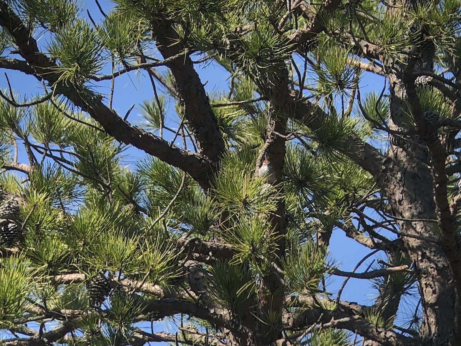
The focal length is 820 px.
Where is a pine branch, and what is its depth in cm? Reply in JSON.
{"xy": [189, 93], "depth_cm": 156.6}
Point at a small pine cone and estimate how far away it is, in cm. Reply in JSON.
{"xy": [97, 290], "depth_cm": 137.7}
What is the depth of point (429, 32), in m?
1.35
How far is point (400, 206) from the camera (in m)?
1.77
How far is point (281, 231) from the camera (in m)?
1.58
